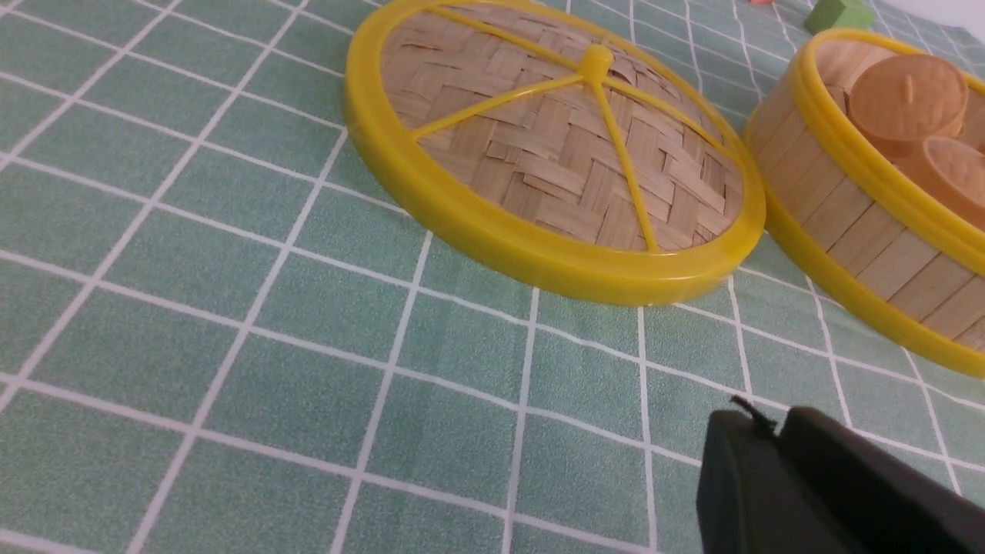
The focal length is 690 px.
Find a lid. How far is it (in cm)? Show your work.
Pixel: (569, 145)
Edge pixels: (347, 58), (756, 244)
Apparent span = √((756 - 347)² + (244 - 58)²) = 449 px
True span ≈ 21.0 cm
Depth = focal length · true span / apparent span = 690 · 21.0 / 449 = 32.3 cm
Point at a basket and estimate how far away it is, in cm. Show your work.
Pixel: (830, 200)
Edge pixels: (808, 43), (921, 355)
Apparent span = √((921 - 808)² + (355 - 43)²) = 332 px
True span ≈ 17.7 cm
Depth = focal length · true span / apparent span = 690 · 17.7 / 332 = 36.8 cm
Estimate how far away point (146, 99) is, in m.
0.28
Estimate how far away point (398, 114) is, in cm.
29.7
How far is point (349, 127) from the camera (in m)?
0.30
